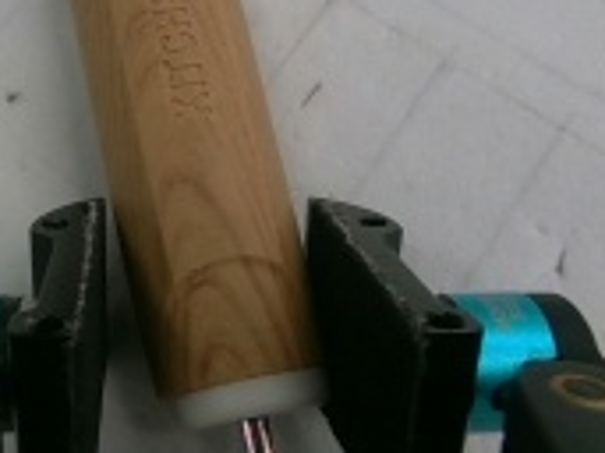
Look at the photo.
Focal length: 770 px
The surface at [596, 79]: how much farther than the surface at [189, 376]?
From the viewpoint, the surface at [596, 79] is farther than the surface at [189, 376] by approximately 3.6 cm.

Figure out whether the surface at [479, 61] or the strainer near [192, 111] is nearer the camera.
Between the strainer near [192, 111] and the surface at [479, 61], the one that comes first in depth is the strainer near [192, 111].

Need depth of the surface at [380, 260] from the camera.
The surface at [380, 260] is at a depth of 8.1 cm.

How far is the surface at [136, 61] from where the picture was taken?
From the lens, the surface at [136, 61] is about 10.4 cm away.

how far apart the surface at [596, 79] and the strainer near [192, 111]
Straight-line distance, the surface at [596, 79] to the strainer near [192, 111]: 6.1 cm.

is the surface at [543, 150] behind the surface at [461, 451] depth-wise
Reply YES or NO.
YES

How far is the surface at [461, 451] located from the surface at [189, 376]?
As the crow flies, the surface at [461, 451] to the surface at [189, 376] is 3.0 cm.

